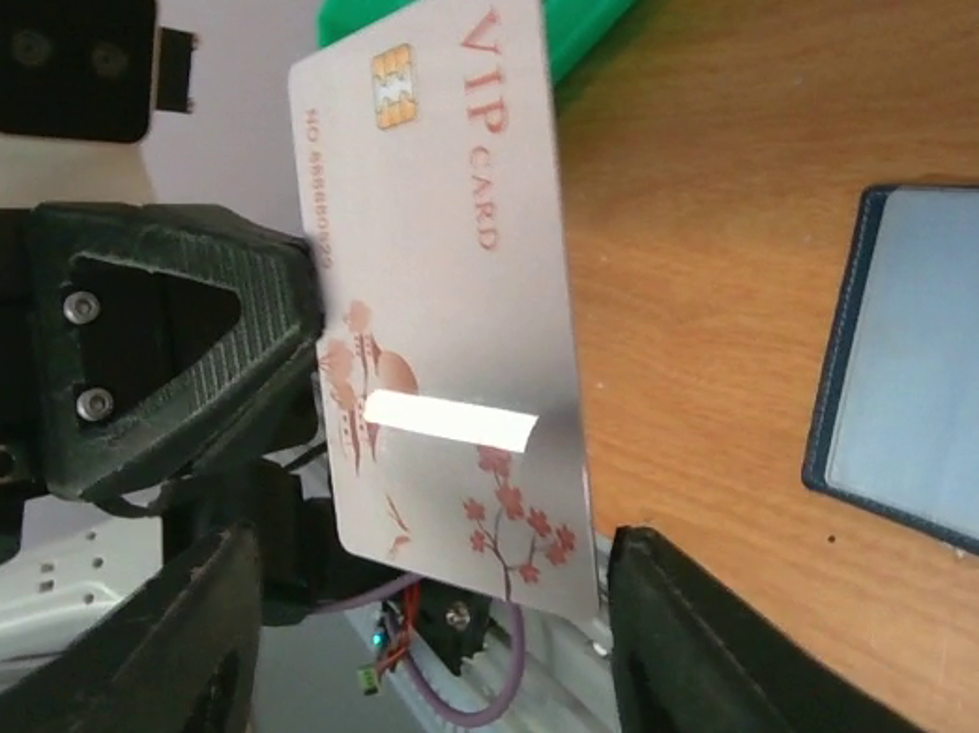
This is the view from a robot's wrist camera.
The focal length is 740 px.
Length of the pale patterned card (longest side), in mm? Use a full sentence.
Lengthwise, the pale patterned card comes in at around 84 millimetres.
